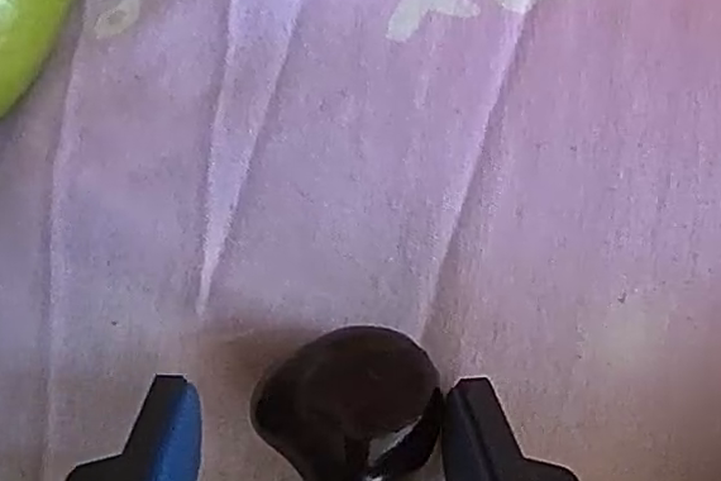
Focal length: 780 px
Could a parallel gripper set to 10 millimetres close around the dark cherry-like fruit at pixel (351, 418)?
no
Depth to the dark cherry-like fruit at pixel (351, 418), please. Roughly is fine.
around 0.11 metres
